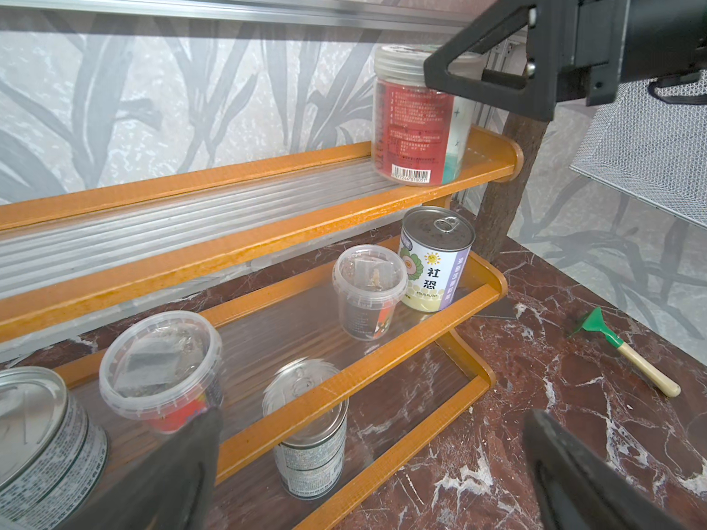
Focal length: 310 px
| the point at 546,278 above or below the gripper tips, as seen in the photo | above |
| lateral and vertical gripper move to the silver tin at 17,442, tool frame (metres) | left: 0.19, then down: 0.07 |
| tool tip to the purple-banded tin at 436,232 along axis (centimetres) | 23 |
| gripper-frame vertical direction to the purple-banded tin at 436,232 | down |
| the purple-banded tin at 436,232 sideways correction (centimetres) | right: 7 |
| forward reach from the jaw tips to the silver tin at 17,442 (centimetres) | 4 |
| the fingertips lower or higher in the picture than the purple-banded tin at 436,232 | lower |
